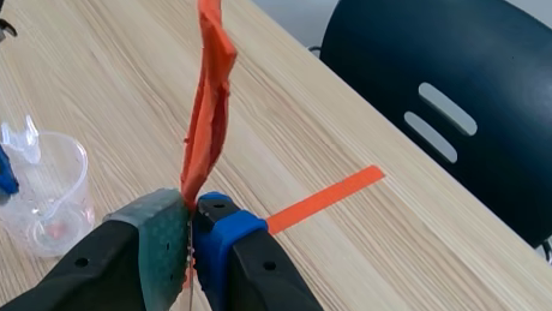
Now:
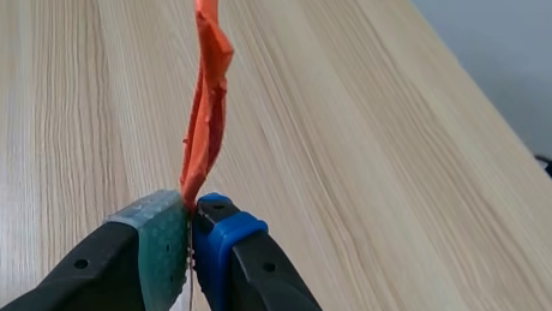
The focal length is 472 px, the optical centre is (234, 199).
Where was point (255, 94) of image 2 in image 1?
[85, 36]
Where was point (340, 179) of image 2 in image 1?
[156, 76]
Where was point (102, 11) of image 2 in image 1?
out of view
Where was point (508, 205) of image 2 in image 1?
[276, 68]
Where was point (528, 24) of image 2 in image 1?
out of view
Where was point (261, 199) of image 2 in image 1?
[100, 99]
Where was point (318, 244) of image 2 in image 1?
[146, 116]
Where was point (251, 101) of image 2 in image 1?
[83, 41]
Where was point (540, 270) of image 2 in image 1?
[299, 99]
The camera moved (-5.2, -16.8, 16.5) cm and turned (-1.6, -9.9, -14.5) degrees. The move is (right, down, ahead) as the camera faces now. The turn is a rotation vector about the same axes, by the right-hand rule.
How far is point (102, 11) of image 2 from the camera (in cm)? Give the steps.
Same point in image 1: out of view, so can't triangulate
Estimated depth: about 59.5 cm
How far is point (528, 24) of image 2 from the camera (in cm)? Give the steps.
Same point in image 1: out of view, so can't triangulate
Estimated depth: about 79.5 cm
